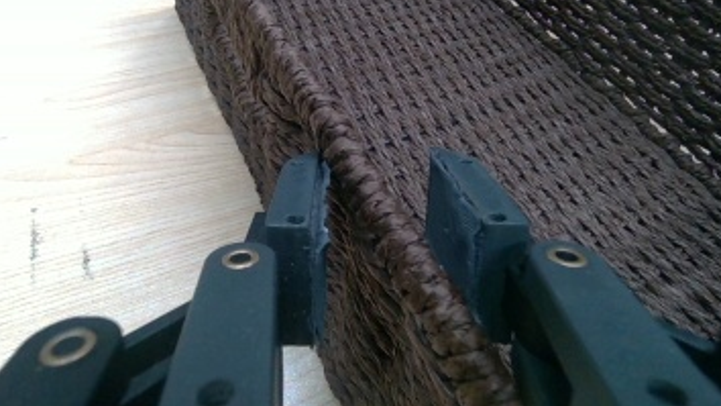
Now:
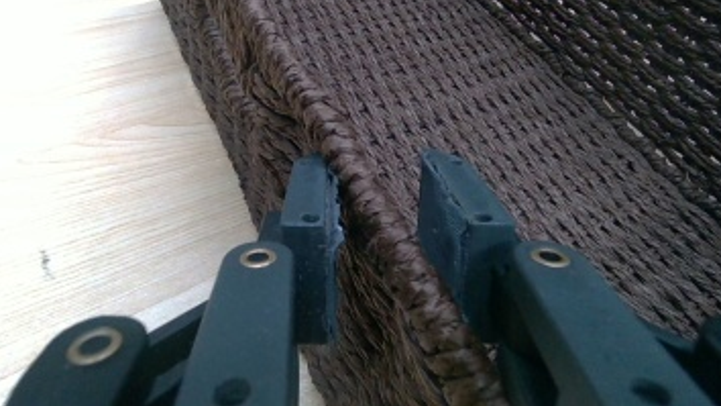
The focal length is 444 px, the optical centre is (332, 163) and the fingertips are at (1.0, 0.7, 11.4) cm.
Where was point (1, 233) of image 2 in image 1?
[49, 230]
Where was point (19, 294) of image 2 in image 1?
[60, 291]
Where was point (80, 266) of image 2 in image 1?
[117, 268]
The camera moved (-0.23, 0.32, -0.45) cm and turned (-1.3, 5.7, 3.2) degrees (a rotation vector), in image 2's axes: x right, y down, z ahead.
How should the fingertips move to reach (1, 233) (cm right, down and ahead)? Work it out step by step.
Same point in image 1: (49, 230)
Lens distortion: small
Without the rotation = (49, 230) rotated by (1.3, -5.7, -3.2) degrees = (-12, 242)
Shift in x = -12 - 1 = -13 px
Pixels from centre = -12 - 332 = -344 px
Depth = (focal length * move right - pixels from centre * move ahead) / shift = (444 * (-0.23) - (-344) * (-0.45)) / (-13) = (-102.12 - 154.8) / (-13) = -256.92 / (-13) = 19.8 cm
Right of the camera ≈ -15.0 cm
Down from the camera ≈ 3.2 cm
From the fingertips = (right, down, depth) - fingertips = (-15.0, 3.2, 19.8) - (1.0, 0.7, 11.4) = (-16.0, 2.5, 8.4) cm
Would the fingertips close on that exact spot? no
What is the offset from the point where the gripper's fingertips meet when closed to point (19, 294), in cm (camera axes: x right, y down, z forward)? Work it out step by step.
Same point in image 1: (60, 291)
Lens distortion: small
Without the rotation = (60, 291) rotated by (1.3, -5.7, -3.2) degrees = (5, 306)
Shift in x = 5 - 19 = -14 px
Pixels from centre = 5 - 332 = -327 px
Depth = (focal length * move right - pixels from centre * move ahead) / shift = (444 * (-0.23) - (-327) * (-0.45)) / (-14) = (-102.12 - 147.15) / (-14) = -249.27 / (-14) = 17.8 cm
Right of the camera ≈ -12.7 cm
Down from the camera ≈ 5.3 cm
From the fingertips = (right, down, depth) - fingertips = (-12.7, 5.3, 17.8) - (1.0, 0.7, 11.4) = (-13.7, 4.6, 6.4) cm
Would the fingertips close on that exact spot? no
